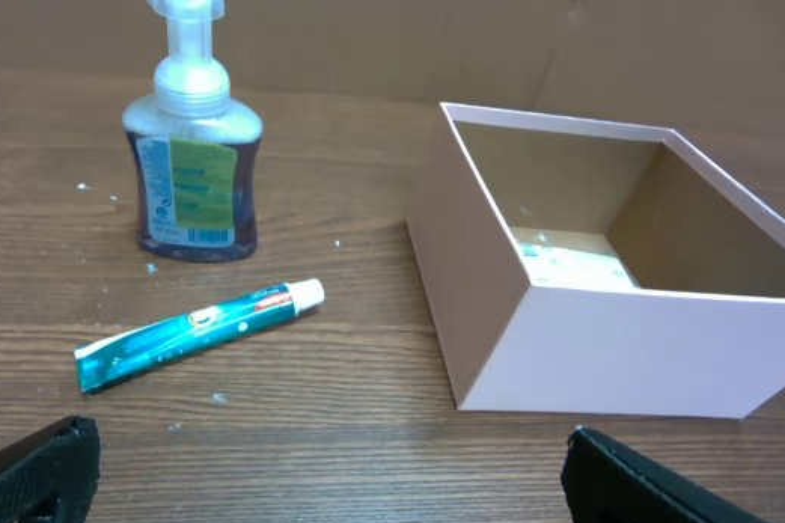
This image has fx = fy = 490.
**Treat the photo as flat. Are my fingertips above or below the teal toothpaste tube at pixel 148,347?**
Below

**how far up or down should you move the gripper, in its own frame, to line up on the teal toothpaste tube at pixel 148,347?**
Down 8.3 cm

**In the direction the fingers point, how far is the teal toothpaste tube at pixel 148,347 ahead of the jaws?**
15.2 cm

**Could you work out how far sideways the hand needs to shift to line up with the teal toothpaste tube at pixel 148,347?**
Left 9.8 cm

